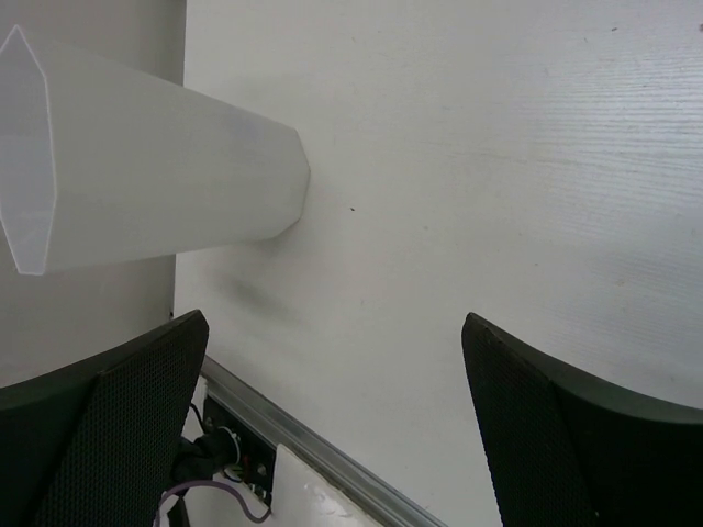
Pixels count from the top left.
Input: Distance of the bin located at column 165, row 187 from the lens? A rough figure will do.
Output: 39cm
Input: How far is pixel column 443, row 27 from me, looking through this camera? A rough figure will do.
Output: 41cm
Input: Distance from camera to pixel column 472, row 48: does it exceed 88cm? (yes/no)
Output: No
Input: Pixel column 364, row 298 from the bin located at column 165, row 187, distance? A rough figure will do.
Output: 24cm
